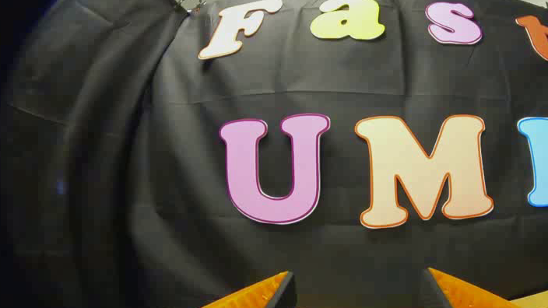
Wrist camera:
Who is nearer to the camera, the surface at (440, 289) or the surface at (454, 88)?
The surface at (440, 289), it seems.
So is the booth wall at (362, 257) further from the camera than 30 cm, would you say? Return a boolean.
true
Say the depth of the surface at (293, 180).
Looks like 60.7 cm.
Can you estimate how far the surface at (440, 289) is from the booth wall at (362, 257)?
I get 49.8 cm.
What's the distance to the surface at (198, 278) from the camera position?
I'd say 68.5 cm.
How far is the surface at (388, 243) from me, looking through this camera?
Roughly 50.5 cm.
